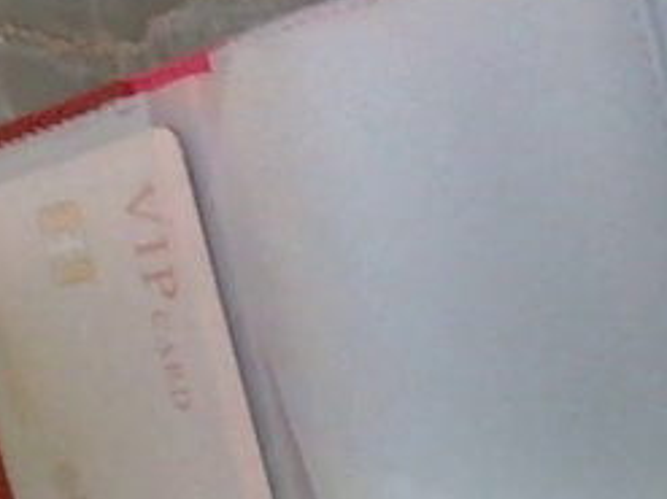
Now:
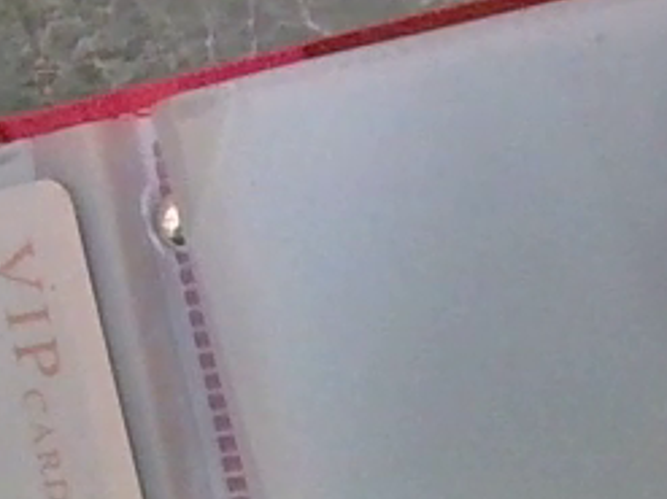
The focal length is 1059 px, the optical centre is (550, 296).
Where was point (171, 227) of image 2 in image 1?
moved
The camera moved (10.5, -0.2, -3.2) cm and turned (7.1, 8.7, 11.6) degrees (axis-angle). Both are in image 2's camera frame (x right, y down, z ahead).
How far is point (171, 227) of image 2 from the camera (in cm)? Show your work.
Same point in image 1: it moved, so can't triangulate
Depth: about 11.3 cm
